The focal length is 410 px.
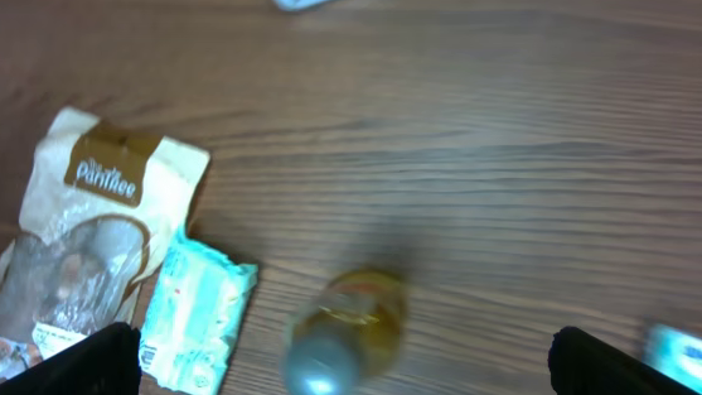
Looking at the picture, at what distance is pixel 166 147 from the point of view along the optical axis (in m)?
0.337

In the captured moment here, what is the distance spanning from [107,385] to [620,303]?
1.041 feet

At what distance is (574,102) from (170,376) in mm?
369

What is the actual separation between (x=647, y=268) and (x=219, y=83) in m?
0.360

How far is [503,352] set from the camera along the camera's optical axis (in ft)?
0.970

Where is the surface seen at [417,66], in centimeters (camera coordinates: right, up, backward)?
(5.3, 10.4, -32.3)

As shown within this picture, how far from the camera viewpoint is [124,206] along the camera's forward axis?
33.9 cm

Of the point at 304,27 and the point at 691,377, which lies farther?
the point at 304,27

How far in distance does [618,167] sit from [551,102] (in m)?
0.067

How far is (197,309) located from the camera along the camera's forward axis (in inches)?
12.04

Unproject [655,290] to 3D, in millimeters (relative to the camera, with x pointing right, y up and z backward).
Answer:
(215, -66, -283)

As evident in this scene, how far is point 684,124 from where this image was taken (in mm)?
289

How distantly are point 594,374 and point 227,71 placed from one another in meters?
0.341

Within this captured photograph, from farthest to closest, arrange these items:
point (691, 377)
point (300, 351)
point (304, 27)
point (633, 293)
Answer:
point (304, 27) → point (633, 293) → point (691, 377) → point (300, 351)

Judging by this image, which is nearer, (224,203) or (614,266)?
(614,266)

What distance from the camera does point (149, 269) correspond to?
33.1cm

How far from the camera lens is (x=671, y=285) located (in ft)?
0.925

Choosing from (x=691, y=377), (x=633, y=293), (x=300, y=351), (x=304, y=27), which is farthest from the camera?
(x=304, y=27)

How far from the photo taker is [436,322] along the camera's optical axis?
0.305m

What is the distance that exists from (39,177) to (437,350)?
35.2 centimetres

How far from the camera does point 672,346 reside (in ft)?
0.843

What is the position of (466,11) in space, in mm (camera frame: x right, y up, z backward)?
(92, 147, -321)

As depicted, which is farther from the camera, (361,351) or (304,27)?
(304,27)
